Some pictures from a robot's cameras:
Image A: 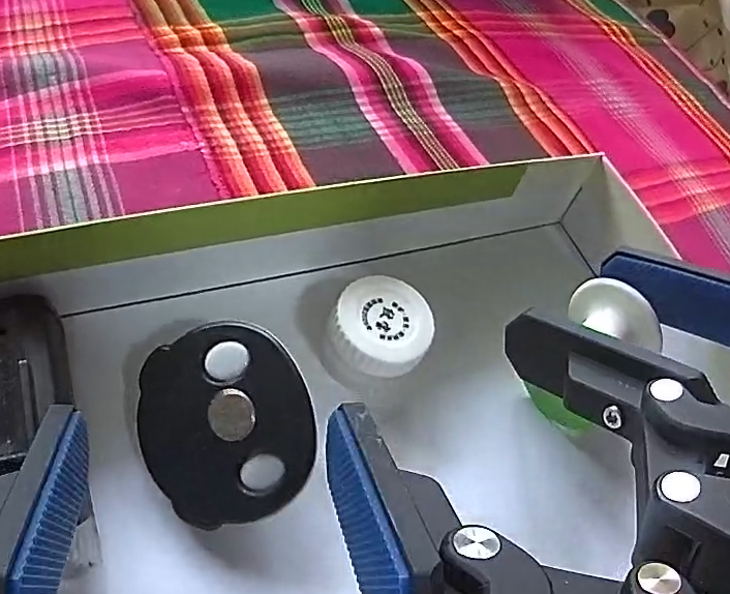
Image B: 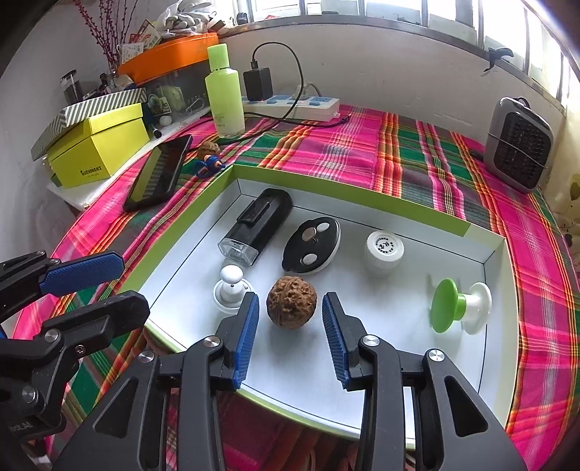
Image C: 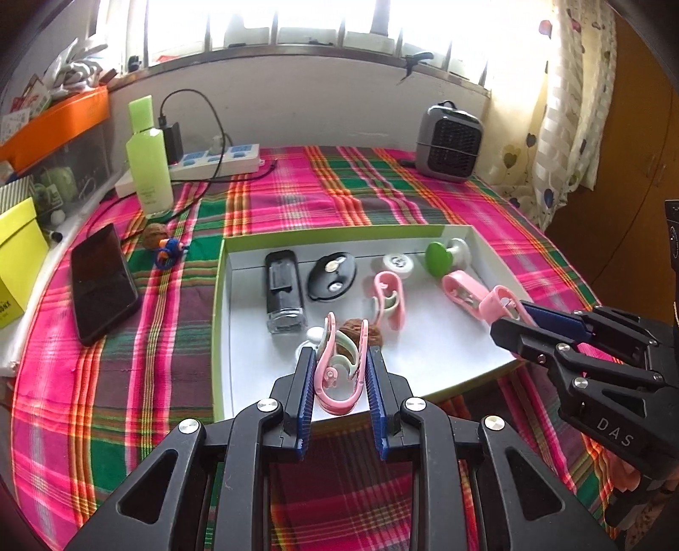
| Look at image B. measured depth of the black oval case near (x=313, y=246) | 13.9 centimetres |
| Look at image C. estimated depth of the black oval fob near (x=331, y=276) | 19.6 centimetres |
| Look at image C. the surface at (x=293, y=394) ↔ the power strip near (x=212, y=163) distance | 36.3 centimetres |
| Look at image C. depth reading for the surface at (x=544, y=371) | 17.2 centimetres |
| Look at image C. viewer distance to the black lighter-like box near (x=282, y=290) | 17.5 centimetres |
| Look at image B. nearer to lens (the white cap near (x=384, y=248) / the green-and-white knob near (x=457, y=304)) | the green-and-white knob |
